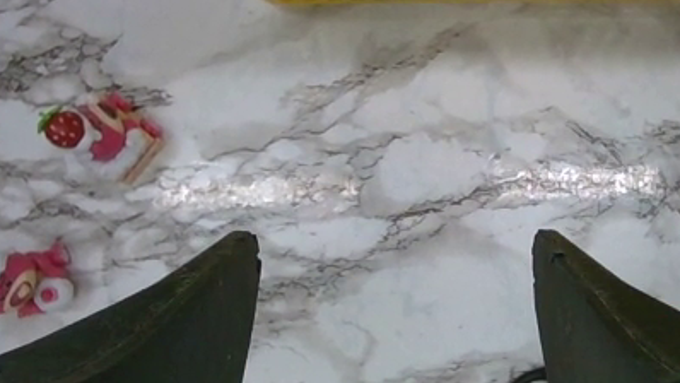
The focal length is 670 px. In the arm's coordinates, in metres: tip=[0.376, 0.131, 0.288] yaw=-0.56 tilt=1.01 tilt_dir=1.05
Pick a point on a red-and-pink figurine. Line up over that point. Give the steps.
Red-and-pink figurine: pixel (105, 132)
Where the gripper would land: (439, 250)
Gap right in the picture ≈ -0.191 m
Gap up in the picture ≈ 0.069 m
Picture right, in the arm's axes = (cos(yaw), sin(yaw)) = (cos(-0.56), sin(-0.56)) = (0.847, -0.531)
Picture up, in the arm's axes = (-sin(yaw), cos(yaw)) = (0.531, 0.847)
Move = gap right × picture right + gap up × picture up = -0.191 × (0.847, -0.531) + 0.069 × (0.531, 0.847) = (-0.125, 0.160) m
New position = tip + move = (0.376, 0.131) + (-0.125, 0.160) = (0.251, 0.291) m
Distance to move = √((-0.125)² + 0.160²) = 0.203 m
Lined up before moving (within 0.02 m)? 0.203 ≥ 0.02, so no
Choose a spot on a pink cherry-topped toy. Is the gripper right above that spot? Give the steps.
Pink cherry-topped toy: pixel (26, 282)
Where the gripper would land: (439, 250)
Gap right in the picture ≈ -0.242 m
Gap up in the picture ≈ -0.016 m
Picture right, in the arm's axes = (cos(yaw), sin(yaw)) = (cos(-0.56), sin(-0.56)) = (0.847, -0.531)
Picture up, in the arm's axes = (-sin(yaw), cos(yaw)) = (0.531, 0.847)
Move = gap right × picture right + gap up × picture up = -0.242 × (0.847, -0.531) + (-0.016) × (0.531, 0.847) = (-0.213, 0.115) m
New position = tip + move = (0.376, 0.131) + (-0.213, 0.115) = (0.163, 0.246) m
Distance to move = √((-0.213)² + 0.115²) = 0.242 m
Lined up (within 0.02 m)? 0.242 ≥ 0.02, so no
